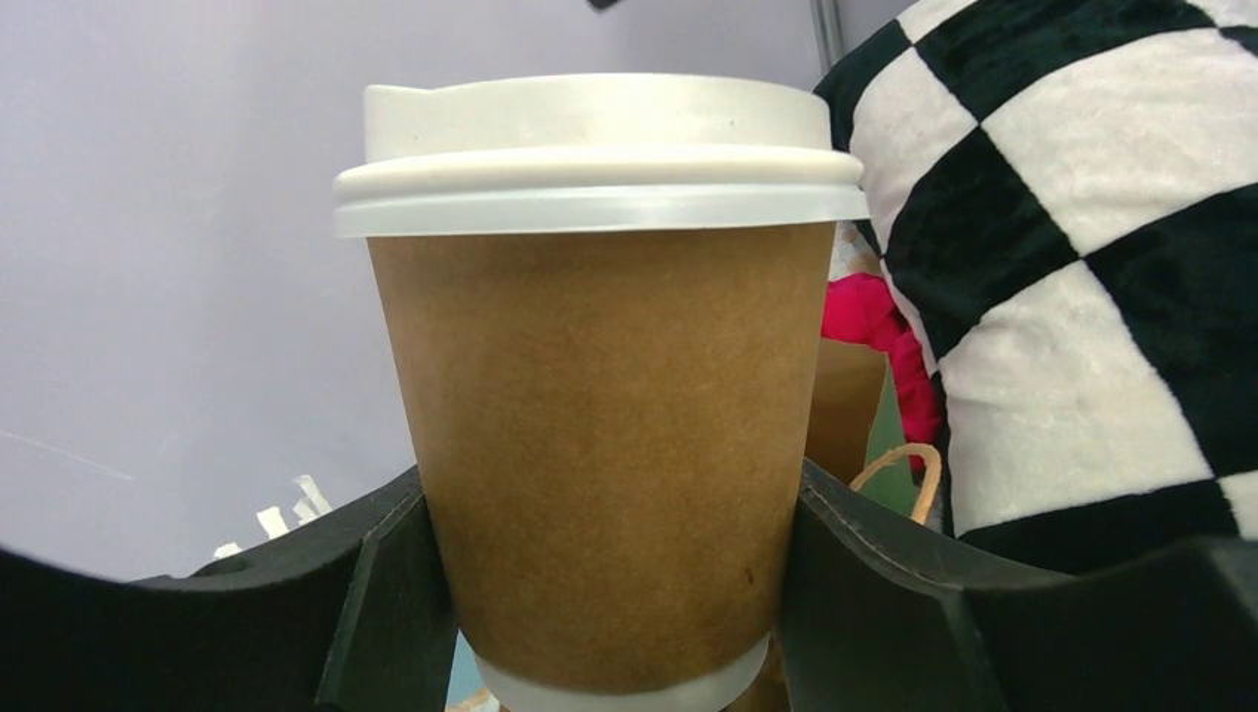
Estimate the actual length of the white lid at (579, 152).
6.4cm

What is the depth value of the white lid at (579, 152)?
7.0cm

